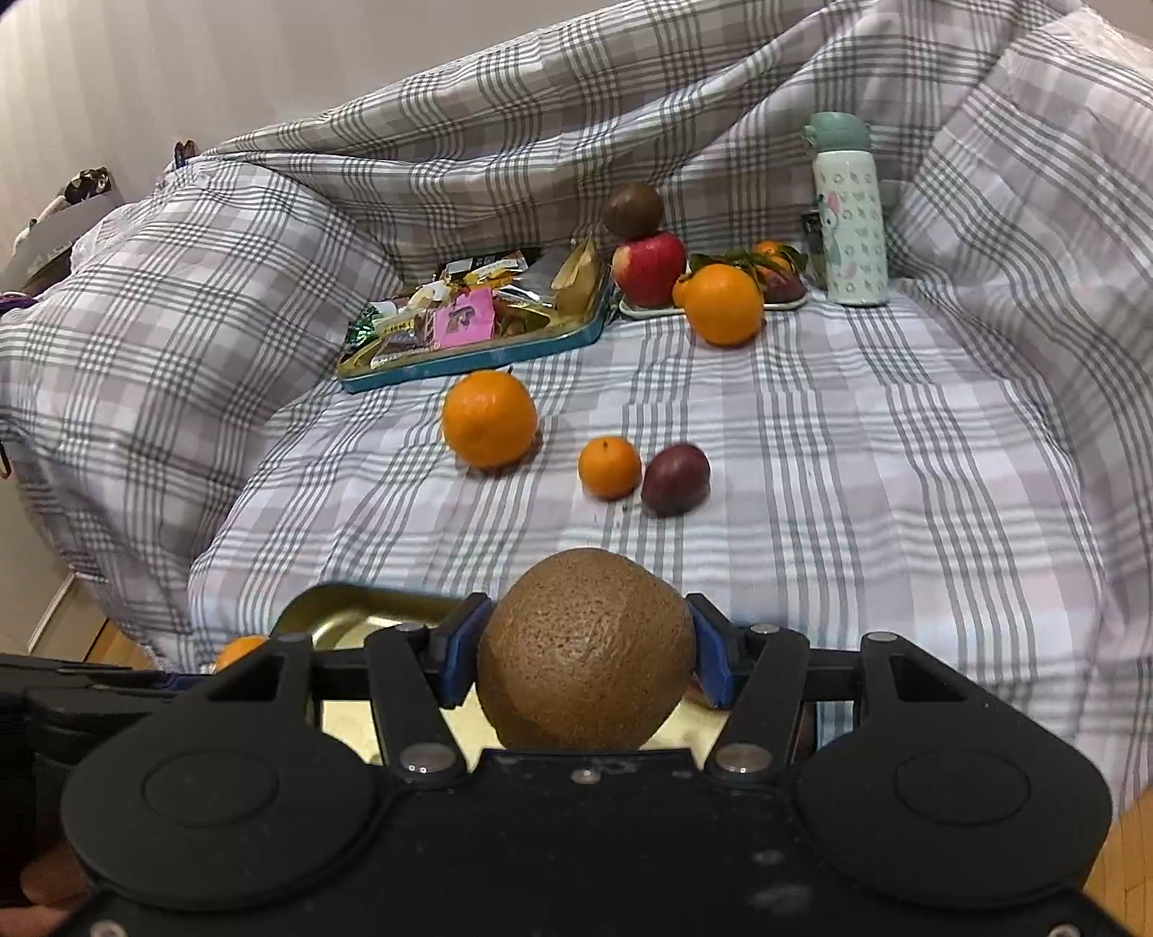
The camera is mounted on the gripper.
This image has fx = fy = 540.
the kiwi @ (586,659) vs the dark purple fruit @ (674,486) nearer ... kiwi
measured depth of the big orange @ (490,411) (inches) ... 14
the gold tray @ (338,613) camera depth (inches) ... 12
